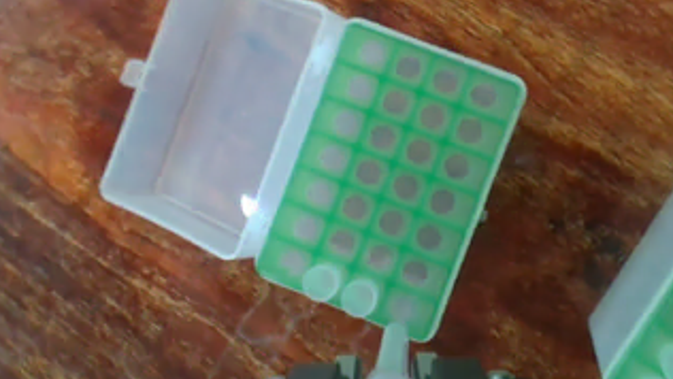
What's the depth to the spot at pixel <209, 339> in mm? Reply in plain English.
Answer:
I'd say 581 millimeters.
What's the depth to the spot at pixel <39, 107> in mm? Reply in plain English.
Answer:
I'd say 590 millimeters.
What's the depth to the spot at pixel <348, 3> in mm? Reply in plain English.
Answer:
I'd say 554 millimeters.
